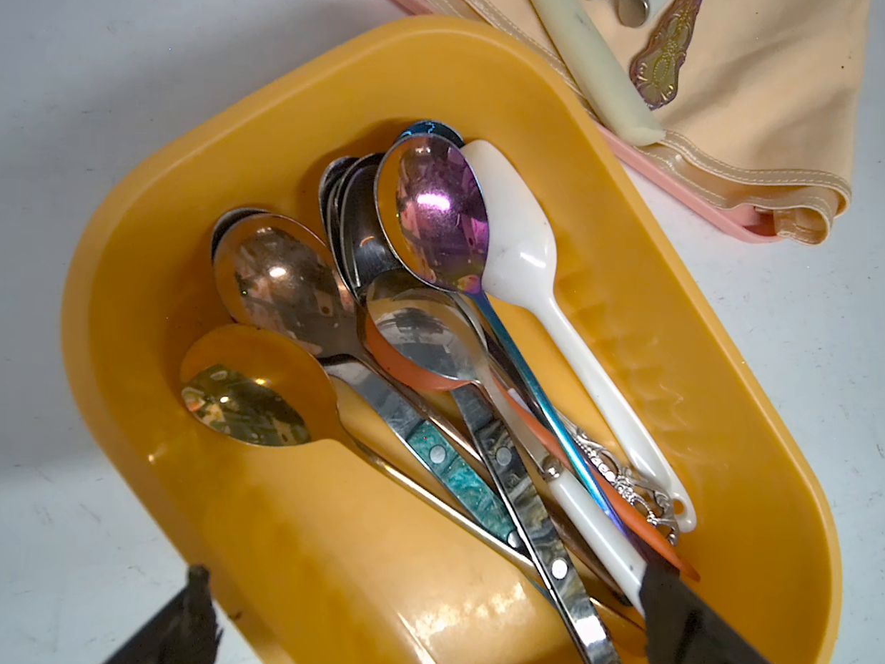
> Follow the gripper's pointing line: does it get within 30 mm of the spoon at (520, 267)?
No.
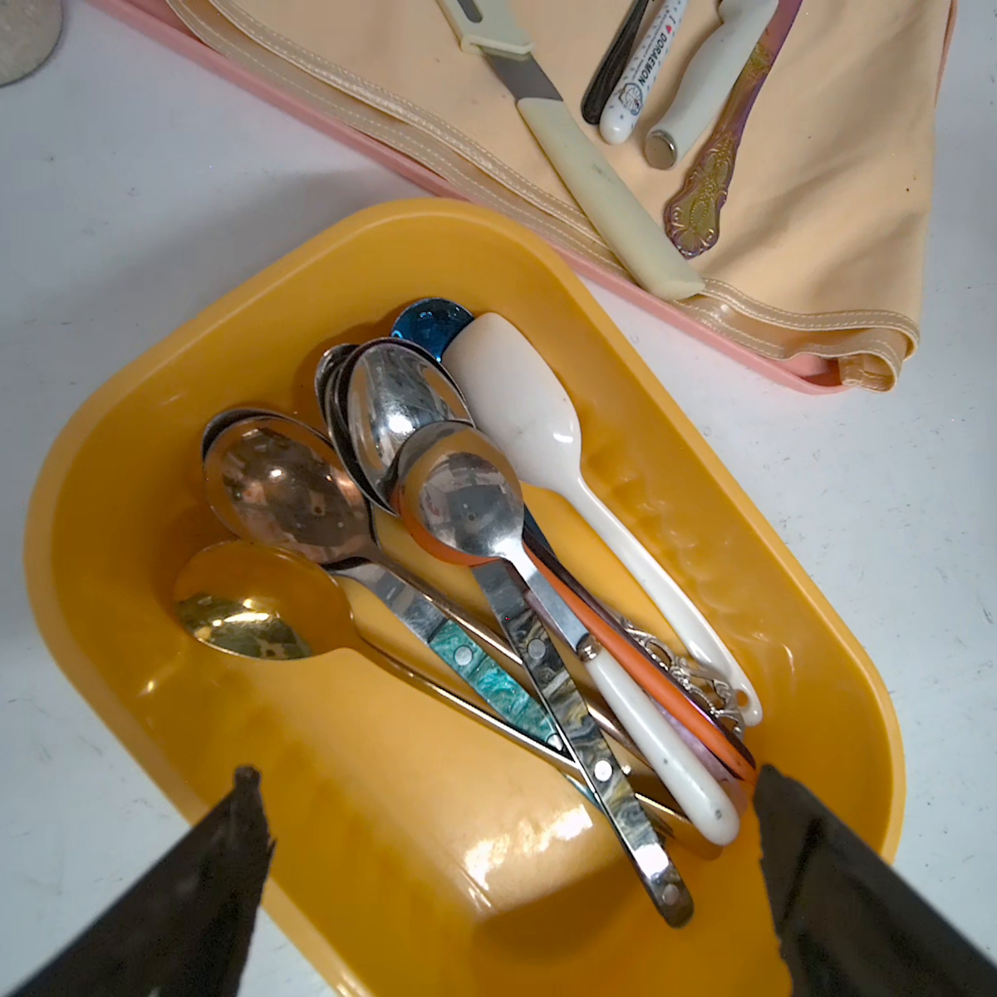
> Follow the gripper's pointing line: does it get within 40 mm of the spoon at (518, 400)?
Yes.
